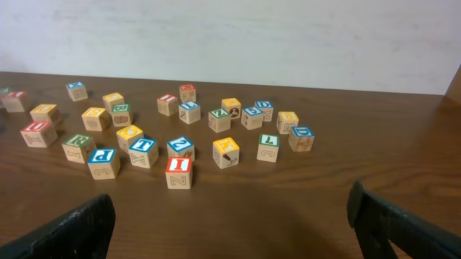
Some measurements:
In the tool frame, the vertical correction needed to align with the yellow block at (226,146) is 0.09 m down.
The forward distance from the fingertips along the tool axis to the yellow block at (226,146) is 0.22 m.
